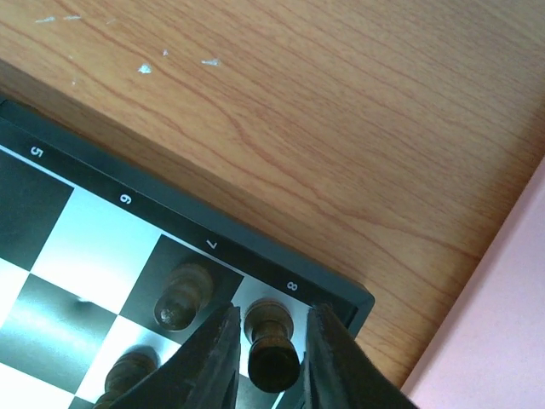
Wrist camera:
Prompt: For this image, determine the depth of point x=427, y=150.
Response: Estimated at 133 millimetres.

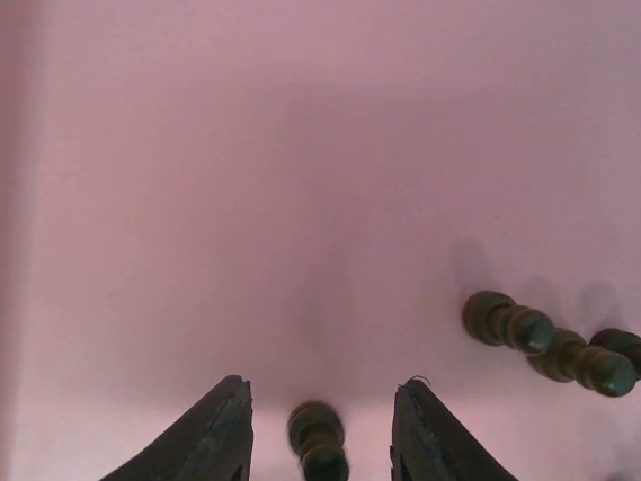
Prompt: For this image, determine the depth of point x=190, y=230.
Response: Estimated at 120 millimetres.

